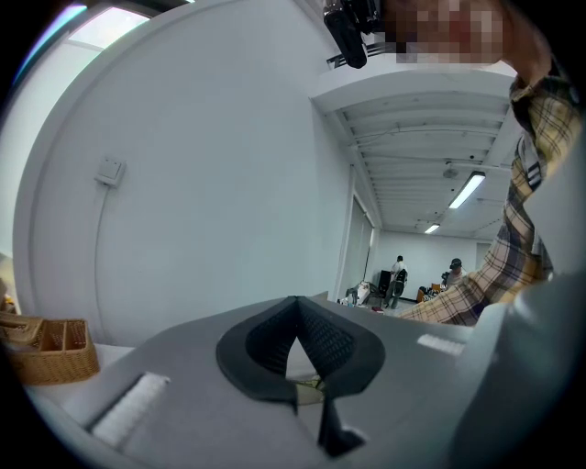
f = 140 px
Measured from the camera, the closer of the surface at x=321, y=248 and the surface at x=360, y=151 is the surface at x=321, y=248.
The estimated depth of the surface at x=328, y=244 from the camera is 1.3 meters.
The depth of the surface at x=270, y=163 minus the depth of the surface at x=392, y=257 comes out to -3.6 meters.
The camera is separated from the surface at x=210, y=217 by 0.5 meters.
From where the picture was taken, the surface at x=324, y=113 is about 1.0 meters away.
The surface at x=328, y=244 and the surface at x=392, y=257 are 4.4 meters apart.
